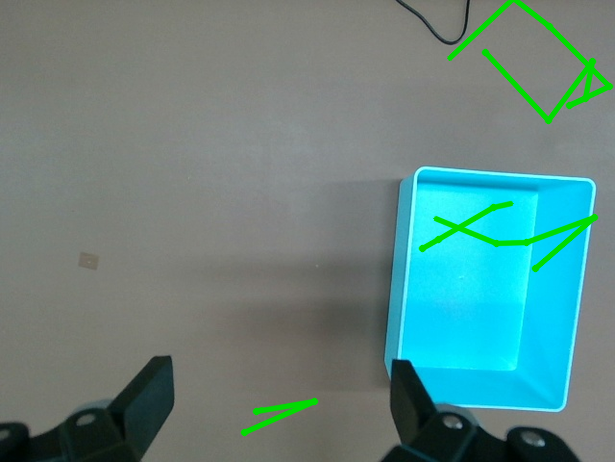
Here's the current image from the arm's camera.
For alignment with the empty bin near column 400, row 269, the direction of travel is right.
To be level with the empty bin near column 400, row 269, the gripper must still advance 363 mm.
